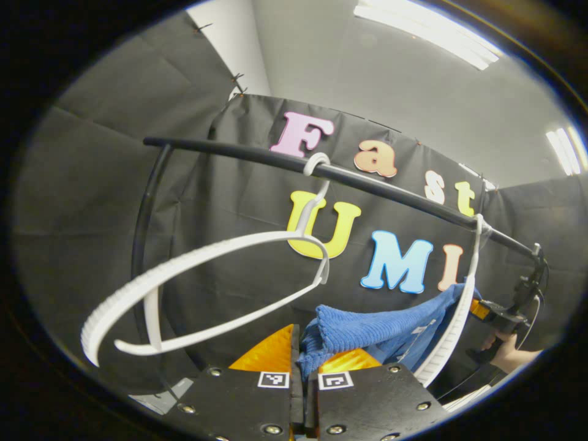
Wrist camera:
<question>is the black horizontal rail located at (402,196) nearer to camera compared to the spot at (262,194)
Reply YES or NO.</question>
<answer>YES</answer>
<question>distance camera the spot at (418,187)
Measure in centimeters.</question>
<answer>Roughly 110.5cm.</answer>
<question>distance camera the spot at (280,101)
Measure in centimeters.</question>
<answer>114.1cm or so.</answer>
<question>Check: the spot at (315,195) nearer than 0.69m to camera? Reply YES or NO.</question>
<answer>NO</answer>
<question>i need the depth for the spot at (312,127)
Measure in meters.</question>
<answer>It's about 1.118m away.</answer>
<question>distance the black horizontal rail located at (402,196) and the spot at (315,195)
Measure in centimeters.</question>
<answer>I'd say 82.6cm.</answer>
